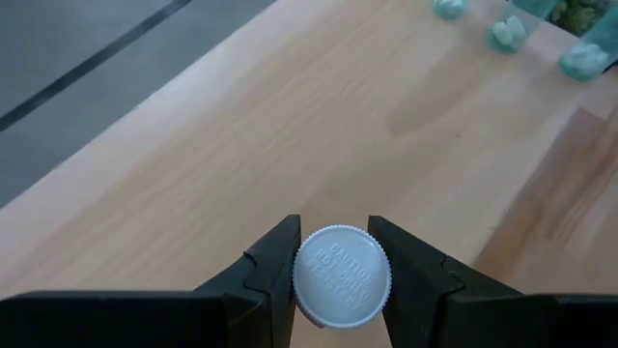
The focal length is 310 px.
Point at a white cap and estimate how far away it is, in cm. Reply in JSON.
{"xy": [341, 276], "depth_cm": 8.1}
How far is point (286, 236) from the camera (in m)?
0.085
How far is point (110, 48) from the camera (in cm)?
125.7
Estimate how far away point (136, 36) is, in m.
1.293
